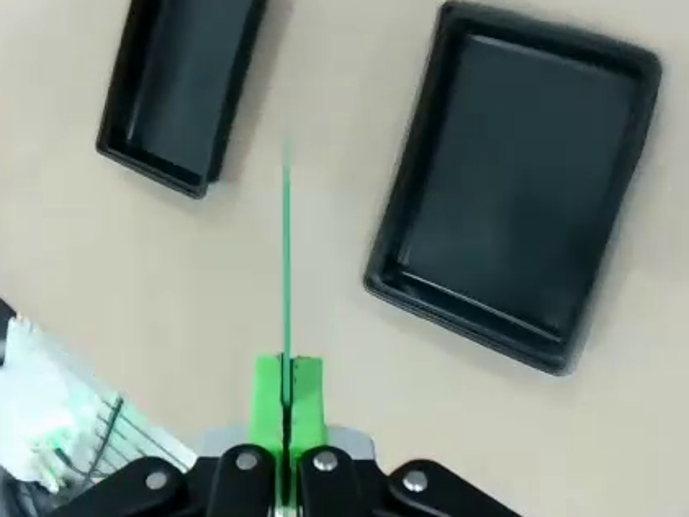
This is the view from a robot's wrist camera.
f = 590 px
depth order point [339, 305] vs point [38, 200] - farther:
point [38, 200]
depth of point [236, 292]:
17.9 inches
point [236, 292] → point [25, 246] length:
12.1 inches
